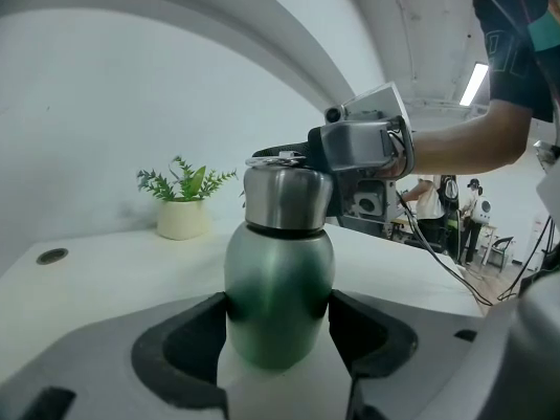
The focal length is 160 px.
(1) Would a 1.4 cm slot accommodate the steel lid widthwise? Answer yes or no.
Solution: no
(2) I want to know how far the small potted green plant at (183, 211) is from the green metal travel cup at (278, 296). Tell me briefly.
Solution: I get 29.1 cm.
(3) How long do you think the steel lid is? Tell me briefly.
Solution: Estimated 4.1 cm.
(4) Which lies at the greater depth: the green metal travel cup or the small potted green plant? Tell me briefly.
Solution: The small potted green plant, I'd say.
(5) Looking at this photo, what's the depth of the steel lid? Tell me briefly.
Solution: About 6.6 cm.
